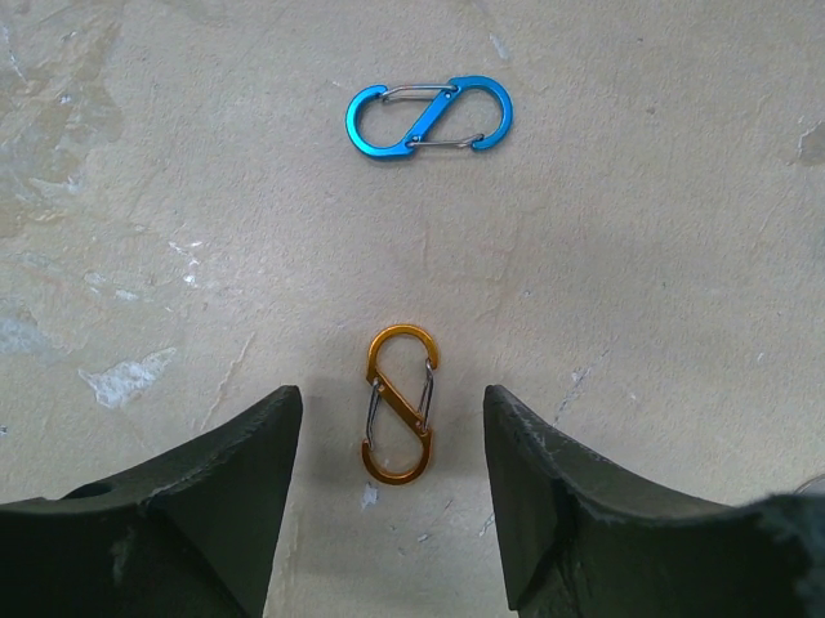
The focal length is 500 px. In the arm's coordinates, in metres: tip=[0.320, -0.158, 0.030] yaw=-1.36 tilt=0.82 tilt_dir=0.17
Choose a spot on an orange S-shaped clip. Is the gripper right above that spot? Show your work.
Orange S-shaped clip: pixel (417, 419)
Going straight down, the gripper lands at: (391, 390)
Offset right in the picture ≈ 0.008 m
Offset up in the picture ≈ -0.010 m
Picture right, in the arm's axes = (cos(yaw), sin(yaw)) = (cos(-1.36), sin(-1.36)) = (0.209, -0.978)
Picture up, in the arm's axes = (-sin(yaw), cos(yaw)) = (0.978, 0.209)
Move = offset right × picture right + offset up × picture up = 0.008 × (0.209, -0.978) + (-0.010) × (0.978, 0.209) = (-0.008, -0.010) m
Target = tip + move = (0.320, -0.158) + (-0.008, -0.010) = (0.312, -0.168) m
Length of the move = √((-0.008)² + (-0.010)²) = 0.013 m
Lined up (within 0.02 m)? 0.013 < 0.02, so yes
